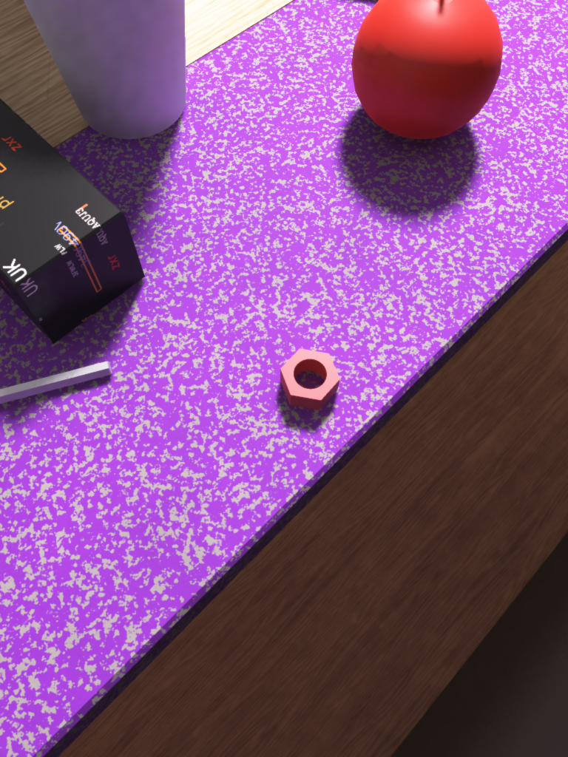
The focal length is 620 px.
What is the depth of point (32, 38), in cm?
31.5
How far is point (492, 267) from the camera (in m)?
0.261
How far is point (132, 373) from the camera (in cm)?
23.8
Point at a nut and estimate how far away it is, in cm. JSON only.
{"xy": [310, 364], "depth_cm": 23.5}
